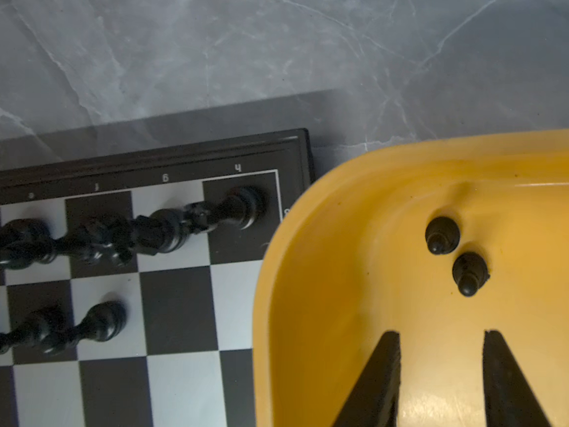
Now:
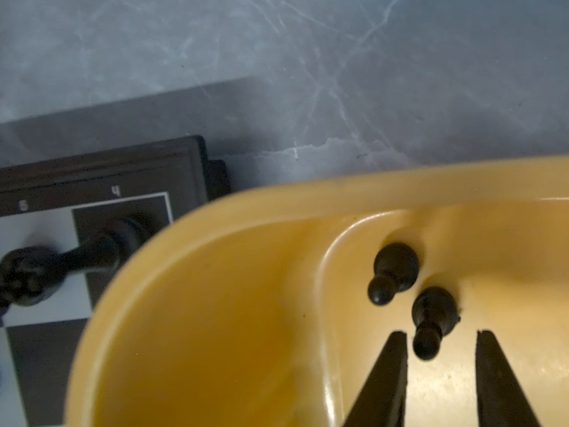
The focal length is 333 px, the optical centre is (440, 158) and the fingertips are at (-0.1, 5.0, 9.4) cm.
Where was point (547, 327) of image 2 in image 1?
[557, 283]
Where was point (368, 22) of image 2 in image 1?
[427, 51]
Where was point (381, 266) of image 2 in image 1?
[433, 230]
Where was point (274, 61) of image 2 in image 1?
[354, 78]
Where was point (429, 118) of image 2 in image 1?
[469, 123]
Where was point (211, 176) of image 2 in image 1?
[309, 160]
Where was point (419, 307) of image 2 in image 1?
[458, 265]
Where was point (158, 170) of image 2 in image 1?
[272, 153]
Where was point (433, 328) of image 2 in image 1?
[473, 275]
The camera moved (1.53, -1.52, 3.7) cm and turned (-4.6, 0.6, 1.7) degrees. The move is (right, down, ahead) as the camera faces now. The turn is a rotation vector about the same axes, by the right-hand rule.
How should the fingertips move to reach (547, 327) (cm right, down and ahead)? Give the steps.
Same point in image 1: (557, 283)
Lens distortion: small
Without the rotation = (557, 283) rotated by (4.6, -0.6, -1.7) degrees = (553, 250)
Shift in y = 250 - 327 = -77 px
Pixels from centre = 250 - 158 = 92 px
Depth = (focal length * move down - pixels from centre * move ahead) / shift = (333 * (-1.52) - 92 * 3.7) / (-77) = (-506.16 - 340.4) / (-77) = -846.56 / (-77) = 11.0 cm
Right of the camera ~ 3.5 cm
Down from the camera ~ 5.2 cm
From the fingertips = (right, down, depth) - fingertips = (3.5, 5.2, 11.0) - (-0.1, 5.0, 9.4) = (3.6, 0.2, 1.6) cm
Between the fingers? maybe
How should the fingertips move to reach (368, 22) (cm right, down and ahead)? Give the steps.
Same point in image 1: (427, 51)
Lens distortion: small
Without the rotation = (427, 51) rotated by (4.6, -0.6, -1.7) degrees = (419, 21)
Shift in x = 419 - 368 = 51 px
Pixels from centre = 419 - 440 = -21 px
Depth = (focal length * move right - pixels from centre * move ahead) / shift = (333 * 1.53 - (-21) * 3.7) / 51 = (509.49 - (-77.7)) / 51 = 587.19 / 51 = 11.5 cm
Right of the camera ~ -2.5 cm
Down from the camera ~ -4.4 cm
From the fingertips = (right, down, depth) - fingertips = (-2.5, -4.4, 11.5) - (-0.1, 5.0, 9.4) = (-2.4, -9.4, 2.1) cm
Between the fingers? no
